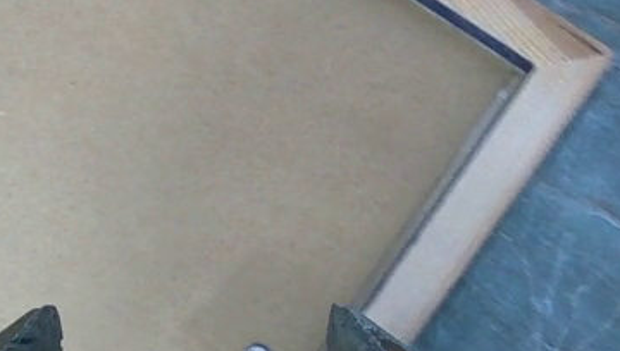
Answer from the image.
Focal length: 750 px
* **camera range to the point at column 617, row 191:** 23 cm.
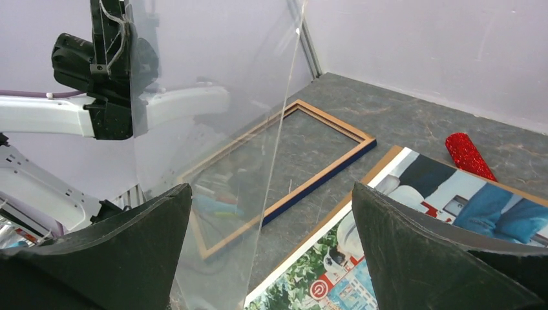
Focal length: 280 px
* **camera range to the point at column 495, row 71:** 50 cm.
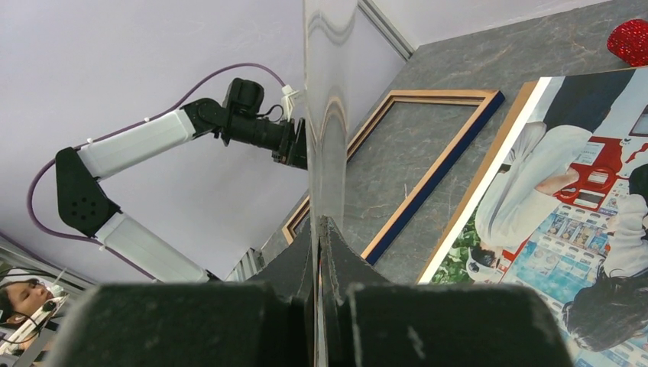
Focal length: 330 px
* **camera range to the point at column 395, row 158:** 65 cm.
